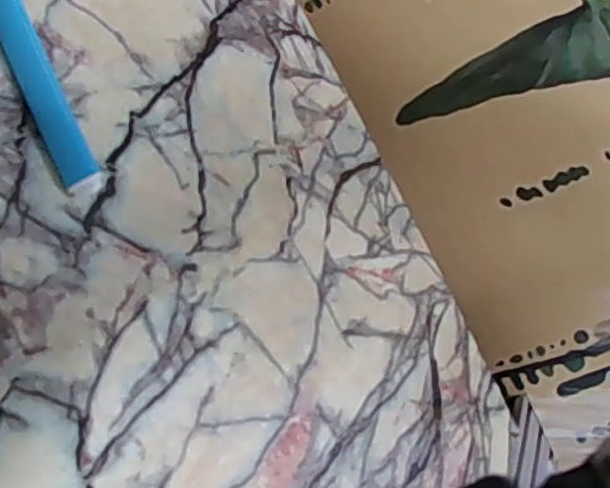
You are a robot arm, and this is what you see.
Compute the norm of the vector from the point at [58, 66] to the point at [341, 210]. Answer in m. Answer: ~0.240 m
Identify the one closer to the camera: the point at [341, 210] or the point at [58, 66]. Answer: Pretty sure it's the point at [58, 66].
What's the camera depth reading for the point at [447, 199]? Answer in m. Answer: Looks like 0.686 m.
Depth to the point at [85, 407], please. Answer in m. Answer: It's 0.279 m away.
